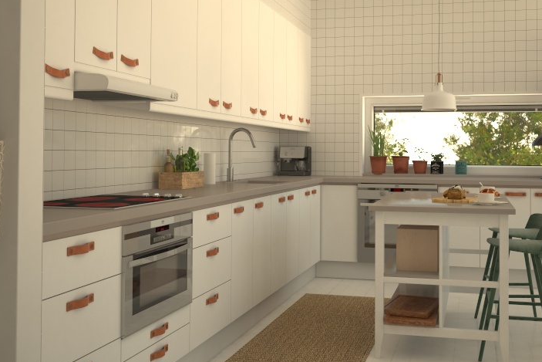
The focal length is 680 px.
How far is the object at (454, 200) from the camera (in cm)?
423.7
